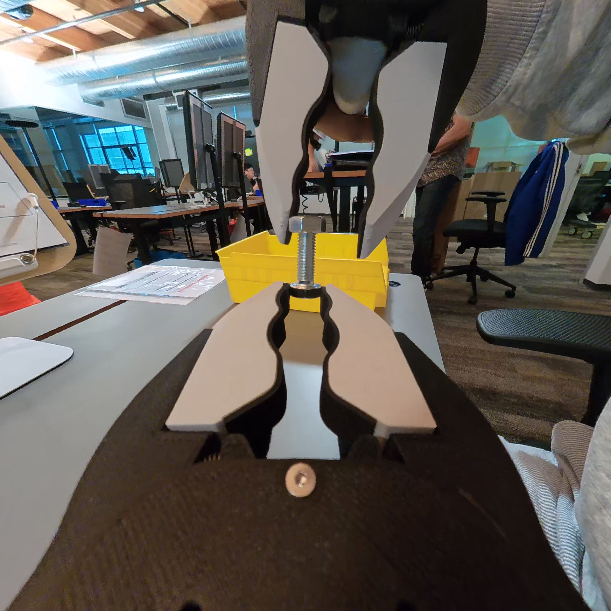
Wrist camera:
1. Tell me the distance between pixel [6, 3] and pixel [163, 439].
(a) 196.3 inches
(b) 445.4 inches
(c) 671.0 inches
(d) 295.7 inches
a
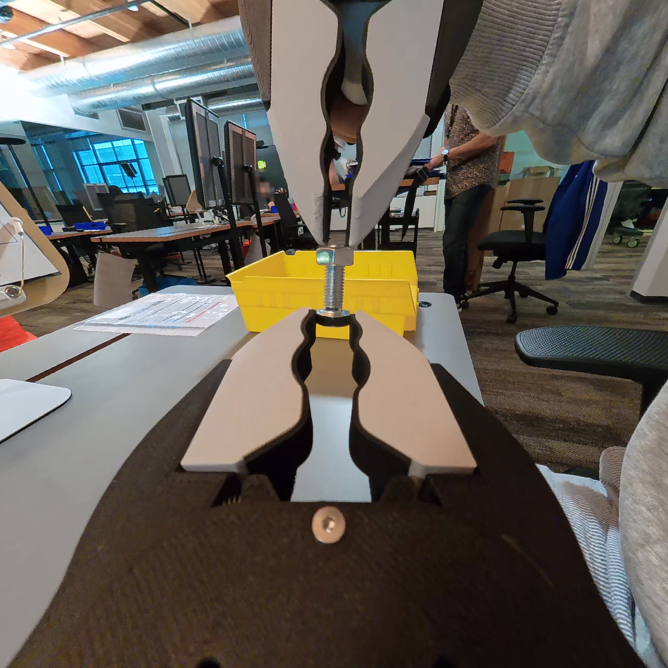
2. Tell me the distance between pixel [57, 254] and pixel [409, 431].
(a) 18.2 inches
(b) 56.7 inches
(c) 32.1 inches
a
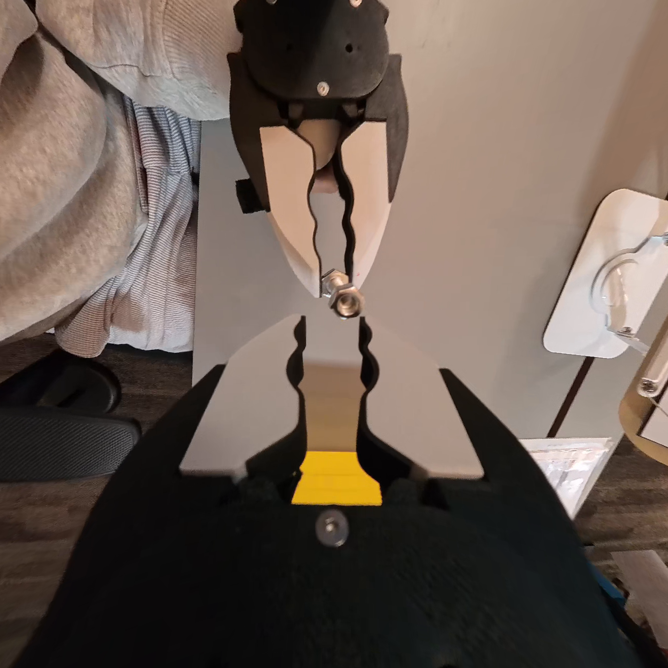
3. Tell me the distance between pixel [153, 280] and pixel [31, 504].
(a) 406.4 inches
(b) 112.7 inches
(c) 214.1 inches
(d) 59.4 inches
d
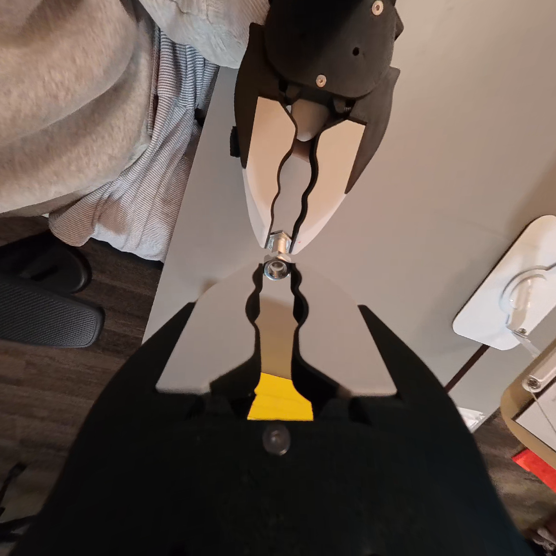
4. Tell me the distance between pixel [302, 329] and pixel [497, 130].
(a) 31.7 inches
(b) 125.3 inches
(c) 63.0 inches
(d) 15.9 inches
d
